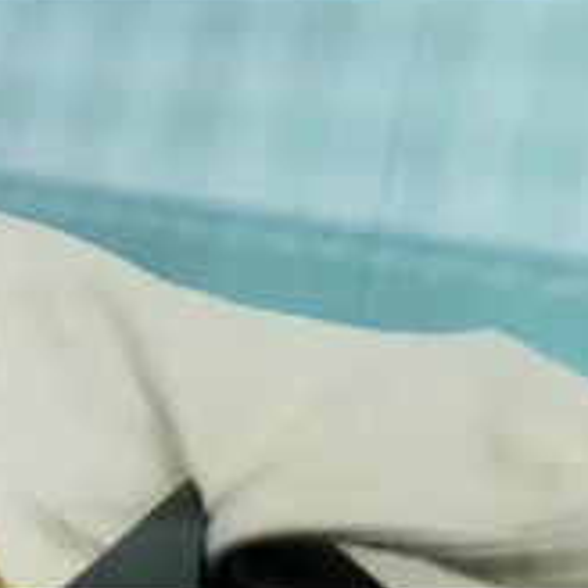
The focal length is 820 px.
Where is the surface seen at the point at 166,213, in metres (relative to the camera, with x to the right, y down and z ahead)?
(-0.091, -0.058, 0.582)

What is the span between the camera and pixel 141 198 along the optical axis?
0.589m

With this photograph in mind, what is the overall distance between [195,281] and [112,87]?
0.534ft

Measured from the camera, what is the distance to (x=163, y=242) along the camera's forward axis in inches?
22.82

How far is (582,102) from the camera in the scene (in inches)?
20.90

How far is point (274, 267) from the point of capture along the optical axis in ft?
1.829

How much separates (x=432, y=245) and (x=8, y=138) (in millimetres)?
332

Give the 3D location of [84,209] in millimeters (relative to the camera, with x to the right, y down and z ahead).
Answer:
(-155, -63, 599)

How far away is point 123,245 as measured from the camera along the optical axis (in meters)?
0.587

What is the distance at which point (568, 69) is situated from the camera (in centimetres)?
53.6

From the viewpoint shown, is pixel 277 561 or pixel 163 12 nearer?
pixel 277 561

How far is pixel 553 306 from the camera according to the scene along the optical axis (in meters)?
0.511

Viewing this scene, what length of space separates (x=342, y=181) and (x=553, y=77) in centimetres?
14.2

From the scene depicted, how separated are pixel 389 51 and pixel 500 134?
9.5 centimetres

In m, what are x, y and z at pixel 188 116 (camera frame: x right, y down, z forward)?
(-0.076, -0.127, 0.591)

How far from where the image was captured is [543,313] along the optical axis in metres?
0.511

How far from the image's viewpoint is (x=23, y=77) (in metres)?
0.627

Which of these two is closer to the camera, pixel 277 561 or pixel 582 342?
pixel 277 561

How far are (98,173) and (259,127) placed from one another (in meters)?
0.125

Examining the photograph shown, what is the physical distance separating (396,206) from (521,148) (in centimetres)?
8.3
